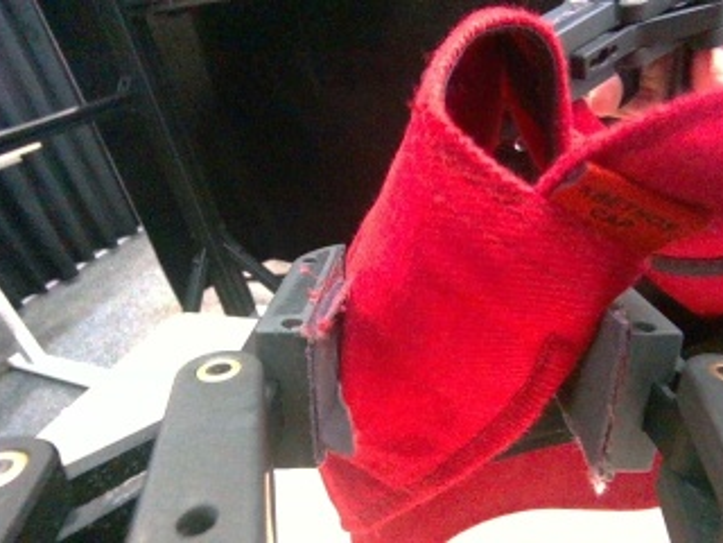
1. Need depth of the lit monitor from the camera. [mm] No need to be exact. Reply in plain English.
I can't find the lit monitor in this picture.
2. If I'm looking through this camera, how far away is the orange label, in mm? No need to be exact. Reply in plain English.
The distance from the camera to the orange label is 78 millimetres.
